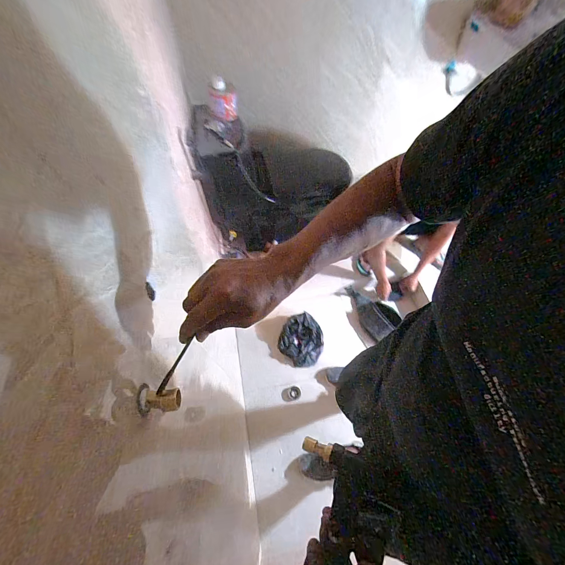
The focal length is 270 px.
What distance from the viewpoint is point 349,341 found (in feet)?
4.576

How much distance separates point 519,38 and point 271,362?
1.936m

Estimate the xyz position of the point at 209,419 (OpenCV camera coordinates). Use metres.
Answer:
(-0.314, 0.588, 1.176)

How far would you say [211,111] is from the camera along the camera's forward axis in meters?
1.020

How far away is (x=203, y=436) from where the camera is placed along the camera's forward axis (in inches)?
44.97

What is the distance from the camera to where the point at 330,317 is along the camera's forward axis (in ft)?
4.836

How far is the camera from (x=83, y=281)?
0.228 meters

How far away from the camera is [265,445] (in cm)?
117.4

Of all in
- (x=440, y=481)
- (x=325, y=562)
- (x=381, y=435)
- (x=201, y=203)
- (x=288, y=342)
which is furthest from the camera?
(x=288, y=342)

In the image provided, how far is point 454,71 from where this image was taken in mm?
1431

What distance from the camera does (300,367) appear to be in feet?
4.379

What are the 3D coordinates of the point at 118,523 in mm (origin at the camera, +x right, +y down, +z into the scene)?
(-537, 787, 894)

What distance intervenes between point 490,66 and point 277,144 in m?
1.196

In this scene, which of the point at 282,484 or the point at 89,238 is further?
the point at 282,484

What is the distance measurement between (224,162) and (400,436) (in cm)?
100.5

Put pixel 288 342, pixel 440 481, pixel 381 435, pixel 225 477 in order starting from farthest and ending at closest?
pixel 288 342
pixel 225 477
pixel 381 435
pixel 440 481

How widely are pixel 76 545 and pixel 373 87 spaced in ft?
7.780

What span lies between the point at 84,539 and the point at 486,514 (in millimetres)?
1093

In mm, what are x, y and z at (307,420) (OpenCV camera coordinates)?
(112, 622, 1230)

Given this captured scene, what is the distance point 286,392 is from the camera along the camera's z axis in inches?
50.04

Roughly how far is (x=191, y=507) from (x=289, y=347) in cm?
73.0

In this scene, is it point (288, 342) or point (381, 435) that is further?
point (288, 342)
